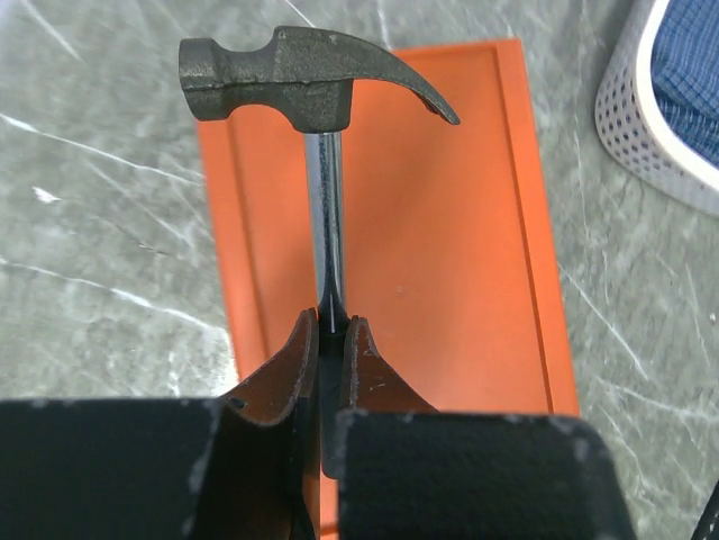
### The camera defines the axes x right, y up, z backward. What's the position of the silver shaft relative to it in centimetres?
(-0.9, 3.2, -11.2)

